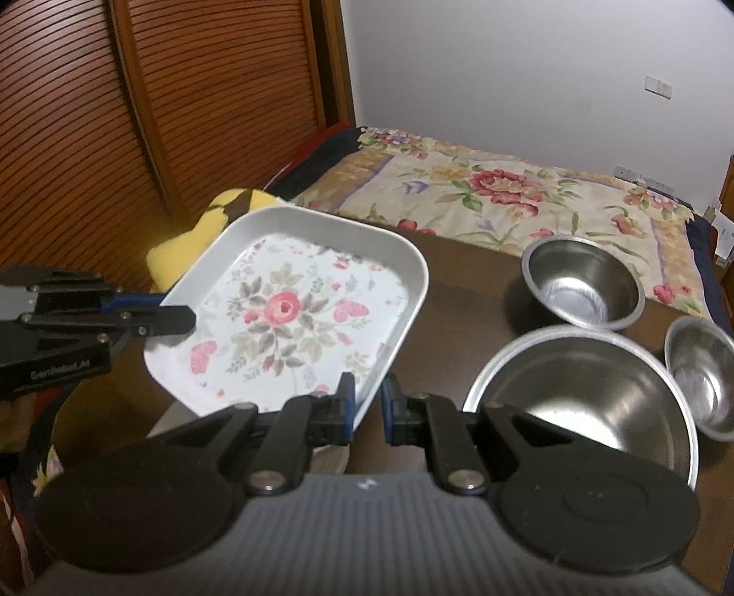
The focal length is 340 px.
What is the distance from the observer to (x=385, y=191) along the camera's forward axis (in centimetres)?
101.5

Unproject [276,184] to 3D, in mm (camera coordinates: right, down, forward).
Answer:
(-306, -387, 1039)

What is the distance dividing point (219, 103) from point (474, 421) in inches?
40.83

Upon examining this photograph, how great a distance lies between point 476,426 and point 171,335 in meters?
0.158

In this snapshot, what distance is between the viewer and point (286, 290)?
18.5 cm

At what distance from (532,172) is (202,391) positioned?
1.299 metres

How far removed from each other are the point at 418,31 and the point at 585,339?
2095mm

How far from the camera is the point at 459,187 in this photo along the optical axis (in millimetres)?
1024

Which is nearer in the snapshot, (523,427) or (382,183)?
(523,427)

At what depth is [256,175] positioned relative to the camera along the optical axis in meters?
1.027

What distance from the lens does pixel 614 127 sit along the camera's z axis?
1.336 m

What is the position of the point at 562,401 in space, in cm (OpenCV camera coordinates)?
(14.6, 7.5, 22.2)

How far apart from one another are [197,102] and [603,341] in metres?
1.007

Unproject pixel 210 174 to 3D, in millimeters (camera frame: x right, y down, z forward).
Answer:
(-467, -375, 868)

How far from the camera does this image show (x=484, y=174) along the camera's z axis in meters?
1.097

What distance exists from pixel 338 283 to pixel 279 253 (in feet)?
0.151

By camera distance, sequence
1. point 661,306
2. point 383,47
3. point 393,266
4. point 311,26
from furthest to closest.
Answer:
1. point 383,47
2. point 311,26
3. point 661,306
4. point 393,266

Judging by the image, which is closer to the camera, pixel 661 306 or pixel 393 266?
pixel 393 266

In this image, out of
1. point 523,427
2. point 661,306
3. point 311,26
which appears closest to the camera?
point 523,427

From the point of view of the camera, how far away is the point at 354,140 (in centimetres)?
125.6

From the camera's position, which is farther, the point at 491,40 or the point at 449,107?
the point at 449,107

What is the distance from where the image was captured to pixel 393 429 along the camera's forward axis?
9.7 centimetres

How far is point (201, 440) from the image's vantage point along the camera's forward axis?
7.5 cm
